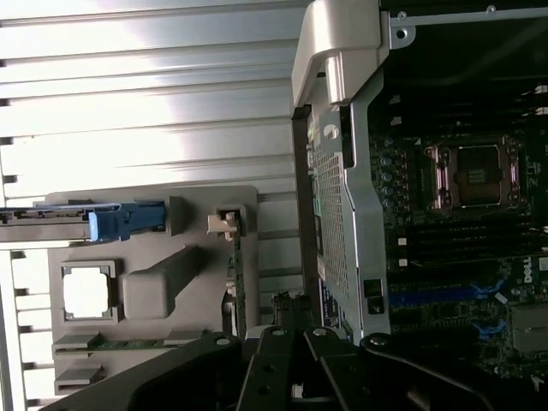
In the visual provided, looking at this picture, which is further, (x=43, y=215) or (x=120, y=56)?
(x=120, y=56)

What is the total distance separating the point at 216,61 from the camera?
0.35 metres

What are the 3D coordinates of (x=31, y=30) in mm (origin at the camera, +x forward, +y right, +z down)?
(349, -253, -188)

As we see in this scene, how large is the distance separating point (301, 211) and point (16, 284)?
31.1 centimetres

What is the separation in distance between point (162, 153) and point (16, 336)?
0.820ft

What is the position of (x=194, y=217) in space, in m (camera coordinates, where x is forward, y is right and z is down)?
(0.348, -0.081, 0.007)

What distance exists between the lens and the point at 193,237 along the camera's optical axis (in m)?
0.35

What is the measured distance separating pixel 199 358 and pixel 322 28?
0.17 m

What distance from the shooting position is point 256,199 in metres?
0.35

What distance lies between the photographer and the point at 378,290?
18.8 cm

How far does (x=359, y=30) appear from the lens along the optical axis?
7.16 inches

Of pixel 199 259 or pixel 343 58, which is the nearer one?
pixel 343 58

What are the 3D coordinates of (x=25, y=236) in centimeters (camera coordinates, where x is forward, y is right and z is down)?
(19.7, -14.7, 1.6)

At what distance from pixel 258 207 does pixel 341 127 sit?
0.17 m

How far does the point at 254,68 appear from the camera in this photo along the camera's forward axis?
1.139 ft

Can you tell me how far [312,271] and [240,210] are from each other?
9.8 centimetres

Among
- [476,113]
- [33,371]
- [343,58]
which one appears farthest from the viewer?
[33,371]

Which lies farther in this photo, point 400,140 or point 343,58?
point 400,140

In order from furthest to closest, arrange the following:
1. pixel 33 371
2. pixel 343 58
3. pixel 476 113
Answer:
pixel 33 371
pixel 476 113
pixel 343 58

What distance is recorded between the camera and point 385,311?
0.617 feet

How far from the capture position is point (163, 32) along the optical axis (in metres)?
0.35

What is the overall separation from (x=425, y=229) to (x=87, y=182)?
35.2cm

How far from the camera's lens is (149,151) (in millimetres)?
352
